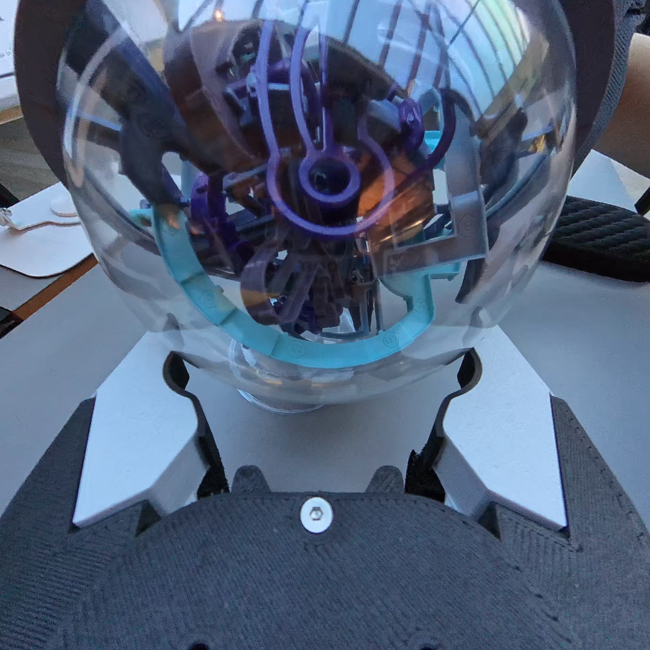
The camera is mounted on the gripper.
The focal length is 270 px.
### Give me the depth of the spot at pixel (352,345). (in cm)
7

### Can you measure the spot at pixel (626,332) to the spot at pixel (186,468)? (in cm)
36

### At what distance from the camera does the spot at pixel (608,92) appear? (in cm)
11

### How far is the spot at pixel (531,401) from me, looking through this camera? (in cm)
8

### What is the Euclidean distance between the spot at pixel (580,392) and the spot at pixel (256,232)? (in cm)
28

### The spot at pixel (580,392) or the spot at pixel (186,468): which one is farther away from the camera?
spot at pixel (580,392)

